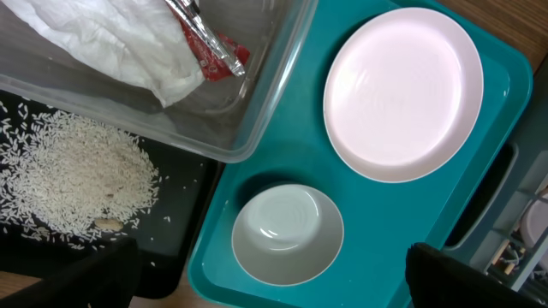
<question>What distance is the spot at pixel column 20, row 130 from the camera at? Tell me briefly.</question>
<answer>I'd say 274 mm.</answer>
<question>Guess how far the spot at pixel column 358, row 93 is from the lens. Tell me briefly.</question>
<answer>The spot at pixel column 358, row 93 sits about 308 mm away.</answer>
<question>Quick one: the spot at pixel column 323, row 109 nearer the lens than the spot at pixel column 361, row 259? Yes or no?</question>
<answer>Yes.</answer>
